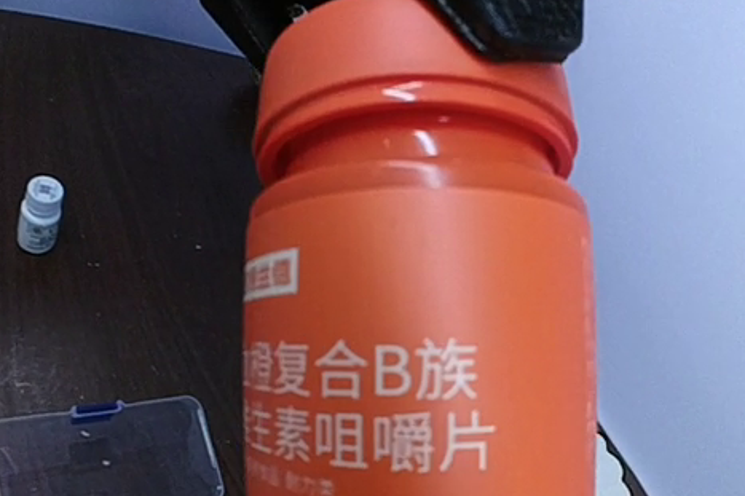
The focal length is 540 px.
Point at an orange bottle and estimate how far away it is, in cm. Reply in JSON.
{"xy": [418, 345], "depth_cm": 5.7}
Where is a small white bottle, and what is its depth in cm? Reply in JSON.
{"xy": [42, 201], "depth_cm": 29.0}
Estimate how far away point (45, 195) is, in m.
0.294
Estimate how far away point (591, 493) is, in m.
0.066
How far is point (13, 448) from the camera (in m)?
0.229
